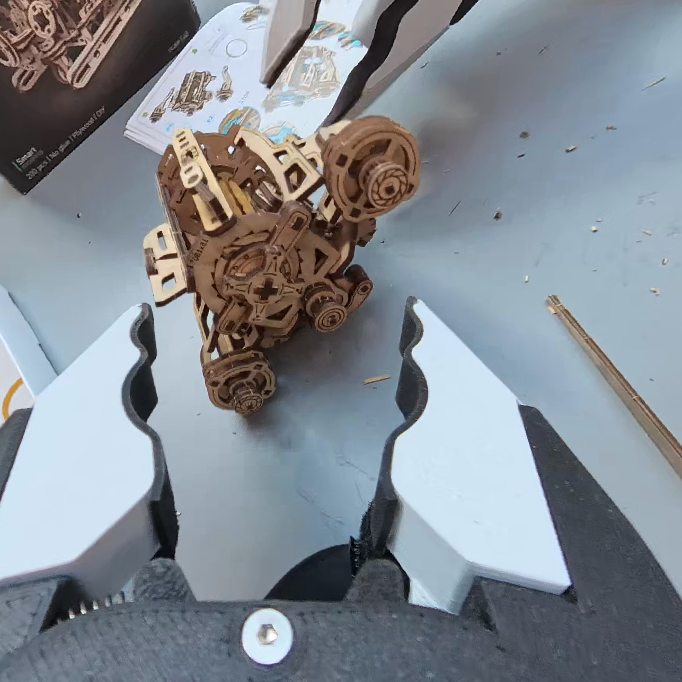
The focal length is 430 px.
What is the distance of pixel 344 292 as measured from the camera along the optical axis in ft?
0.548

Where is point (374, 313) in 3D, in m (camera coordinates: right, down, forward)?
(0.014, -0.013, 0.209)

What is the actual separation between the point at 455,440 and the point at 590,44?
287 millimetres

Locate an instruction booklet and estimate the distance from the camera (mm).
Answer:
(201, 89), 286 mm

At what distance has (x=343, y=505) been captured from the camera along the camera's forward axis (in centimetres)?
17.3

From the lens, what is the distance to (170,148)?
146mm

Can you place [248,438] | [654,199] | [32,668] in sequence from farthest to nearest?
[654,199], [248,438], [32,668]

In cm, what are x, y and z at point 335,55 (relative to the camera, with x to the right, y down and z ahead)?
(-0.6, -18.1, 27.2)

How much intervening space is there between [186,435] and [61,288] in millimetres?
132

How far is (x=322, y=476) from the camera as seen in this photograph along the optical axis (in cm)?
17.8

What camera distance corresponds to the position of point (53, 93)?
0.262 metres

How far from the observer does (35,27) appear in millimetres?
237

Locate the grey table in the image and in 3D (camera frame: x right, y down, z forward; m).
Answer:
[598,215], at (0.116, -0.058, 0.217)

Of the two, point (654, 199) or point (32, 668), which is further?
point (654, 199)

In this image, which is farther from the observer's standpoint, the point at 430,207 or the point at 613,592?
the point at 430,207

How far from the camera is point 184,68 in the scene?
294 mm

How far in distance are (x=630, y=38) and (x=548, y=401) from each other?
223mm

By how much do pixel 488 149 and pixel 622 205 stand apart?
0.227 ft

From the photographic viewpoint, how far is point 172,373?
20.5 centimetres
